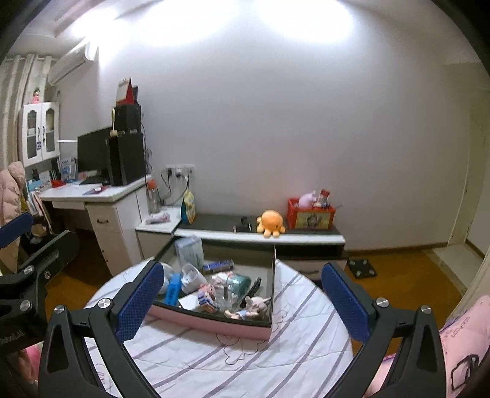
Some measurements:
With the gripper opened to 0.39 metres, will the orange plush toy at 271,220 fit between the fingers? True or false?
True
